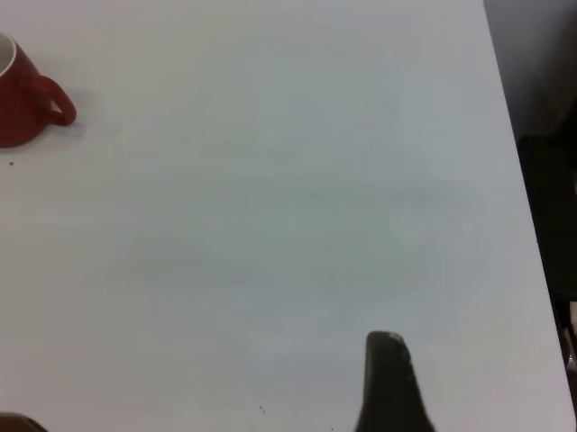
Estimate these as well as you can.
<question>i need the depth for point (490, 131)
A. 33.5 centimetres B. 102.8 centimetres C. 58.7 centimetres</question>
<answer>C. 58.7 centimetres</answer>
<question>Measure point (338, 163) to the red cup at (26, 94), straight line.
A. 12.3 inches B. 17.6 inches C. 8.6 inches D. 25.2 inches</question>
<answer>A. 12.3 inches</answer>
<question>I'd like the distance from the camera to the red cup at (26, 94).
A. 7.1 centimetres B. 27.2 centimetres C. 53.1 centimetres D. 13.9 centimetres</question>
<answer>C. 53.1 centimetres</answer>
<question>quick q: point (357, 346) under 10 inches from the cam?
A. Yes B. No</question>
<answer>B. No</answer>
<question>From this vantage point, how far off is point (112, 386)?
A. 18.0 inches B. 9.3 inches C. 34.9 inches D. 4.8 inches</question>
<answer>A. 18.0 inches</answer>
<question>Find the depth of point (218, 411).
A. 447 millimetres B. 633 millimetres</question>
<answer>A. 447 millimetres</answer>
